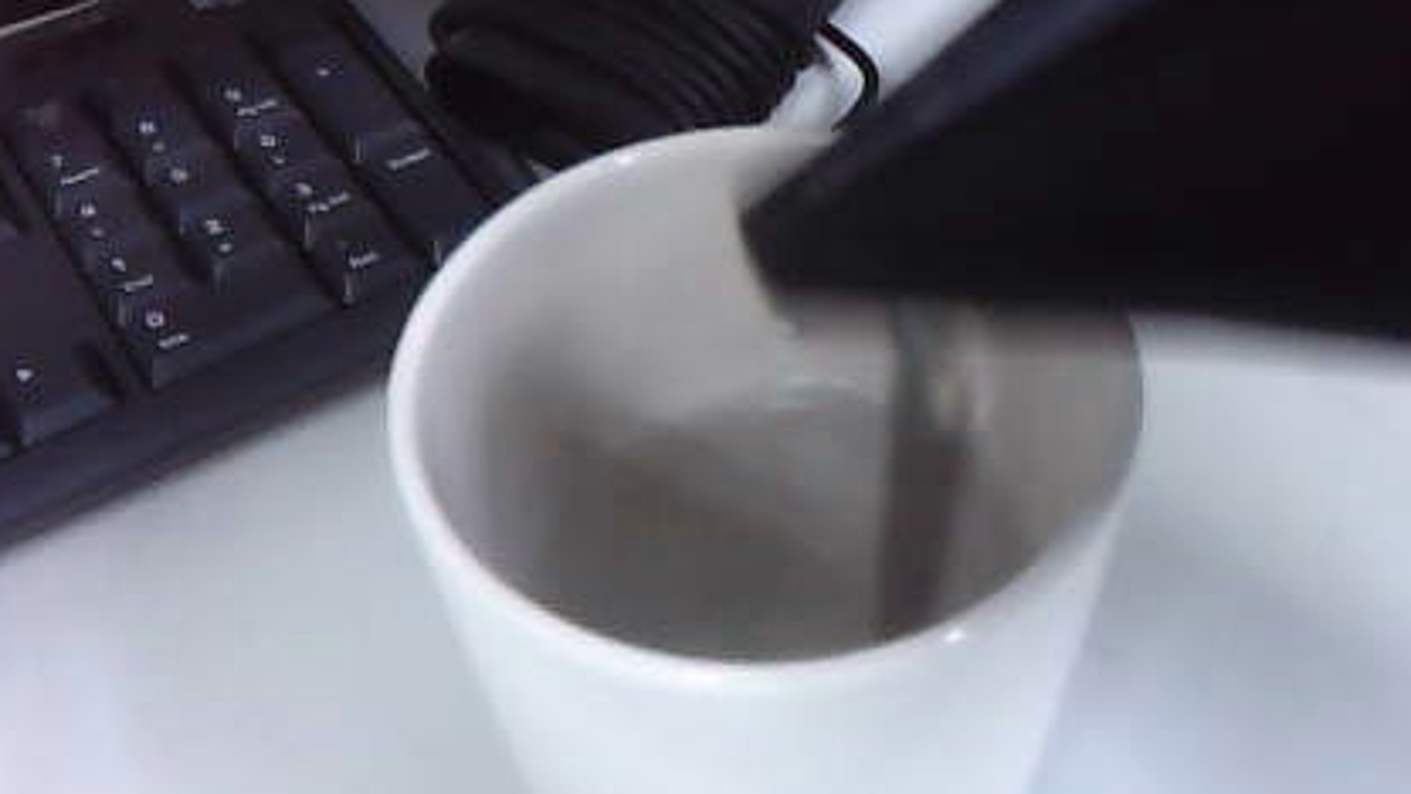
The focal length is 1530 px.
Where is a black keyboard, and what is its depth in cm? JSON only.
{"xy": [39, 286], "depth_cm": 31.0}
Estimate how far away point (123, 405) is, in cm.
29.4
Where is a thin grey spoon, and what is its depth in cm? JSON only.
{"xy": [914, 476], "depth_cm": 22.8}
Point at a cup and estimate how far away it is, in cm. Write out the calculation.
Pixel: (785, 765)
Edges: (391, 437), (1059, 694)
Size in the image = √((1059 − 391)² + (694 − 437)²) = 716 px
True size ≈ 8.2 cm
Distance from the camera = focal length × true size ÷ size in the image = 1530 × 8.2 ÷ 716 = 17.5 cm
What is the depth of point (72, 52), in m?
0.35
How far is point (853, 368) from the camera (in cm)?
22.1
